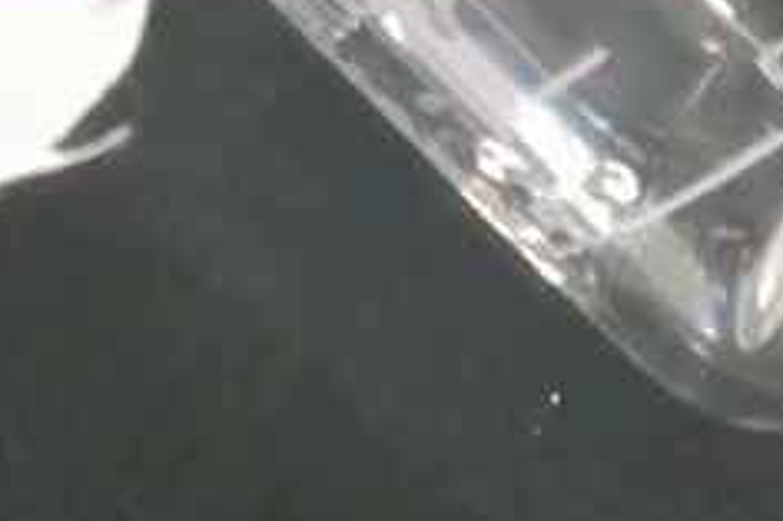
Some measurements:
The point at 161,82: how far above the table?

Its height is 0 millimetres.

